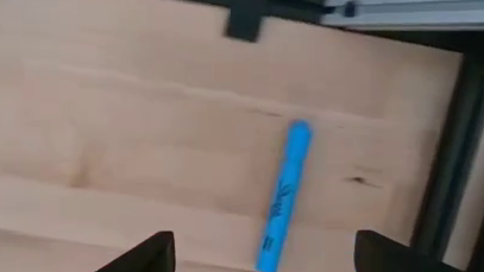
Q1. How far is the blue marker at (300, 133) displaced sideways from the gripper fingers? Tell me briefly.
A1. Estimate: 3.9 cm to the right.

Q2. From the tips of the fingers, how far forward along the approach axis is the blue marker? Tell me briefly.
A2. The blue marker: 18.7 cm.

